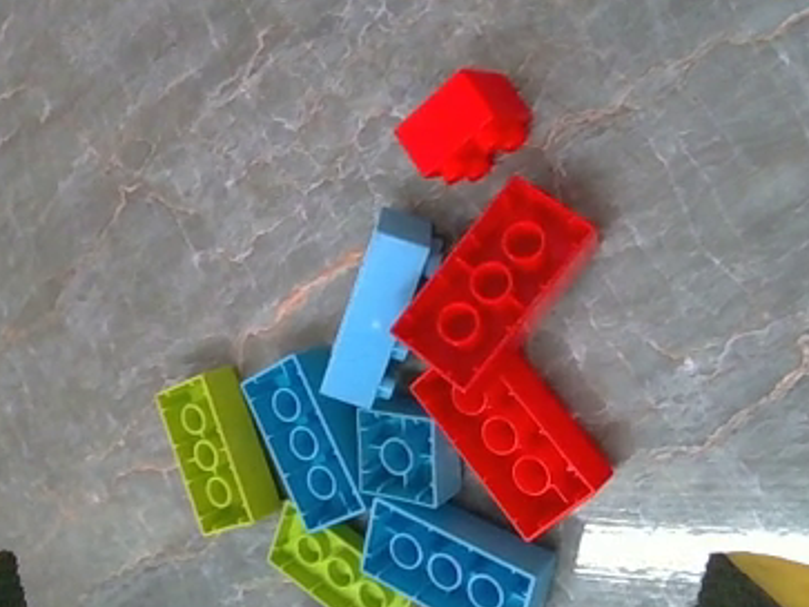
Question: Tapping the lime green brick at <203, 413> on its left edge sends it which way, toward the centre or away from the centre of the image?
Answer: toward the centre

Question: Starting at the blue lego at <457, 565> and applying the offset to the lime green brick at <203, 413> twice, on which side of the lime green brick at <203, 413> do you land, right or left?
Answer: left

